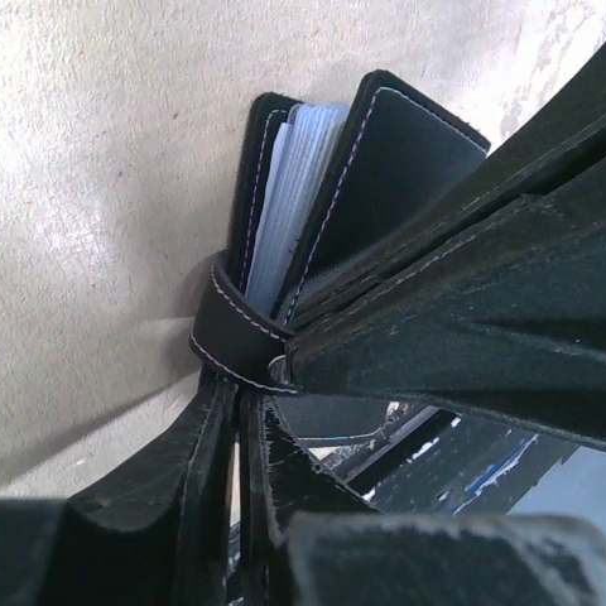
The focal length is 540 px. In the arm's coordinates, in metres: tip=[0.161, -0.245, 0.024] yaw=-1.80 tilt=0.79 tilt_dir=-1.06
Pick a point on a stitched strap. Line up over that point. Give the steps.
Stitched strap: pixel (230, 330)
Spot straight below the gripper: (201, 370)
Offset right in the image: about -0.006 m (as if seen from straight overhead; perspective puts the point's pixel right of the landing spot)
Offset up in the image: about 0.023 m
Image right, in the arm's axes = (cos(yaw), sin(yaw)) = (cos(-1.80), sin(-1.80)) = (-0.227, -0.974)
Image up, in the arm's axes = (-sin(yaw), cos(yaw)) = (0.974, -0.227)
Move = offset right * image right + offset up * image up = -0.006 * (-0.227, -0.974) + 0.023 * (0.974, -0.227) = (0.024, 0.001) m
Target = tip + move = (0.161, -0.245) + (0.024, 0.001) = (0.185, -0.244) m
Distance to move = sqrt(0.024^2 + 0.001^2) = 0.024 m
Lined up to begin with (within 0.02 m)? 0.024 >= 0.02, so no
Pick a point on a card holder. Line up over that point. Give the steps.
Card holder: pixel (393, 164)
Spot straight below the gripper: (201, 370)
Offset right in the image: about 0.045 m
Offset up in the image: about 0.061 m
Image right, in the arm's axes = (cos(yaw), sin(yaw)) = (cos(-1.80), sin(-1.80)) = (-0.227, -0.974)
Image up, in the arm's axes = (-sin(yaw), cos(yaw)) = (0.974, -0.227)
Move = offset right * image right + offset up * image up = 0.045 * (-0.227, -0.974) + 0.061 * (0.974, -0.227) = (0.049, -0.058) m
Target = tip + move = (0.161, -0.245) + (0.049, -0.058) = (0.210, -0.303) m
Distance to move = sqrt(0.049^2 + (-0.058)^2) = 0.076 m
Lined up to begin with (within 0.02 m)? 0.076 >= 0.02, so no
